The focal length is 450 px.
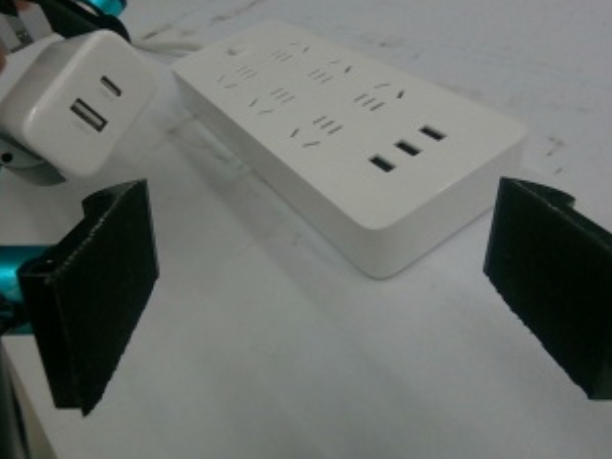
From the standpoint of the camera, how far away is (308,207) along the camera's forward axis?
20.0cm

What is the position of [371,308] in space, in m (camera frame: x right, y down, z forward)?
(0.025, 0.030, 0.173)

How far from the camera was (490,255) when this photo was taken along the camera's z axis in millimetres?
107

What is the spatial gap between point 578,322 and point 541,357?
80mm

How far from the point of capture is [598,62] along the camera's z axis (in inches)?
10.27

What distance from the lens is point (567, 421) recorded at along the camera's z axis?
0.135m

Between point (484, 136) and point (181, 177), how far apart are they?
16.1 cm

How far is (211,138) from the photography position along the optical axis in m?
0.278

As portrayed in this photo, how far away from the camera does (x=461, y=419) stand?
0.459ft

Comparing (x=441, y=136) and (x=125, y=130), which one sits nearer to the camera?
(x=125, y=130)

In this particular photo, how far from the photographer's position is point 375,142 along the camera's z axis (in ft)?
0.642

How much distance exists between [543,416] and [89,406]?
0.128 meters

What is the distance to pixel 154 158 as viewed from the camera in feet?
0.895

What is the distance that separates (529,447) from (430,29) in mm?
289

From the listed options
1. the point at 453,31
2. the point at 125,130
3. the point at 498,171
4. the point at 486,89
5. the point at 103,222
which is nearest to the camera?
the point at 103,222

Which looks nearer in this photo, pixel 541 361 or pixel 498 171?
pixel 541 361

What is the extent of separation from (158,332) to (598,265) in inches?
6.17

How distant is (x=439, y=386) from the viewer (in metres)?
0.148

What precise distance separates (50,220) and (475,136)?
0.228 m

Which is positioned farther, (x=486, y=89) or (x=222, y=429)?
(x=486, y=89)

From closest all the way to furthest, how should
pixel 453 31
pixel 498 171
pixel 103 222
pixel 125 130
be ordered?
pixel 103 222
pixel 125 130
pixel 498 171
pixel 453 31

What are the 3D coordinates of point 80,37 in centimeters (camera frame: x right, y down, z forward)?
(-7.6, -6.4, 14.5)

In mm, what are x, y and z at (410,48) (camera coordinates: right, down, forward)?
(73, -127, 314)
